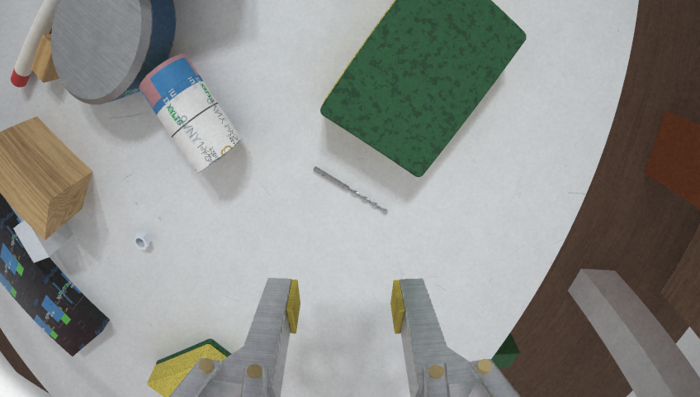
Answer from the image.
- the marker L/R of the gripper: left
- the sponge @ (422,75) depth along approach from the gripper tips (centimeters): 6.6
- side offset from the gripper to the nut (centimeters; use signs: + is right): -16.0
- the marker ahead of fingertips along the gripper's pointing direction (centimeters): 7.9
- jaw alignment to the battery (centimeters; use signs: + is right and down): -8.0, -5.9
